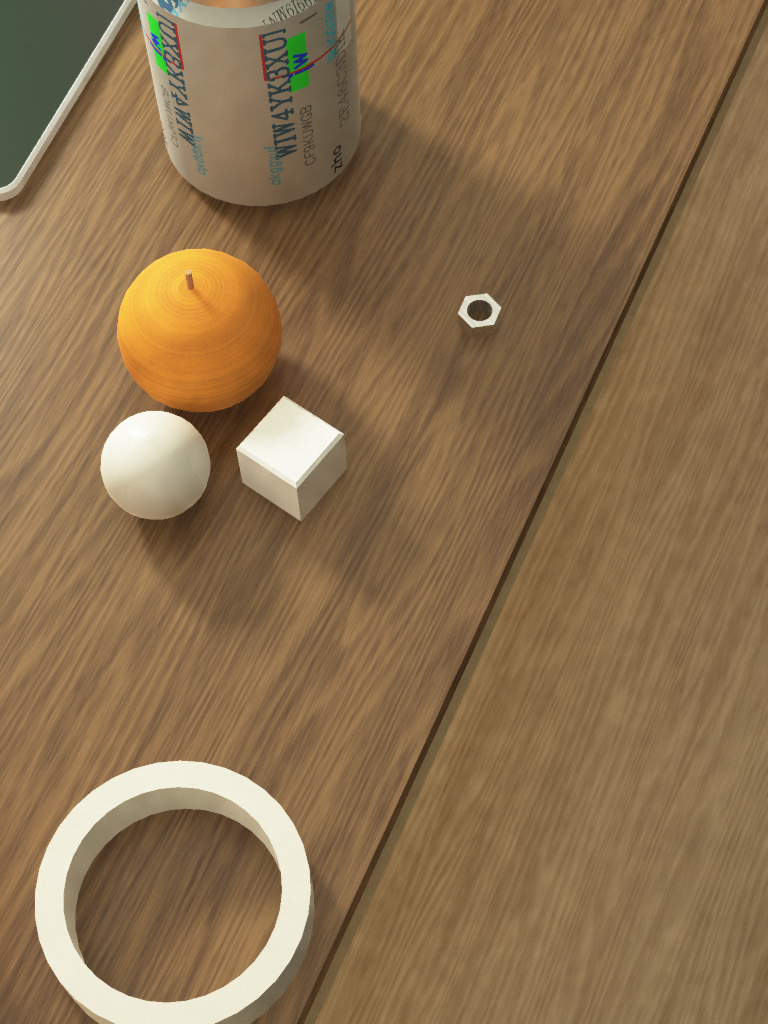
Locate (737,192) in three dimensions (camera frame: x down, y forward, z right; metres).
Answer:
(-0.284, 1.587, 0.314)

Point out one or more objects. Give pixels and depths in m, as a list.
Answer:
- nut [481,306]: 0.756 m
- cube [292,458]: 0.692 m

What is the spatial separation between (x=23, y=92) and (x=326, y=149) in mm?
150

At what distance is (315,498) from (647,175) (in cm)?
21.9

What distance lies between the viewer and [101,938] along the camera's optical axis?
637 mm

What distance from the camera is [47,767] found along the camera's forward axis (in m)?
0.667

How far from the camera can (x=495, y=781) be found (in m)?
1.336

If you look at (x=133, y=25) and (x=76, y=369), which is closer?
(x=76, y=369)

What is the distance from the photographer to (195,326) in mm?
689

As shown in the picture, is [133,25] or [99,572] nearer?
[99,572]

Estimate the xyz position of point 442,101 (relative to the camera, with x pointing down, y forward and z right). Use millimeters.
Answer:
(-187, 813, 27)

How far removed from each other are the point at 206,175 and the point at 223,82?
0.217ft

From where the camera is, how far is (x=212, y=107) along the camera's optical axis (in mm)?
727

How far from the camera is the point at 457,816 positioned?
132.4cm

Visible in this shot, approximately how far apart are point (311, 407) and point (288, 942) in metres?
0.229

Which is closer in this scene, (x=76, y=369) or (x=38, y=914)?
(x=38, y=914)

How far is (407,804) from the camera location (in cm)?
66.9

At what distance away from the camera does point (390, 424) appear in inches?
28.89
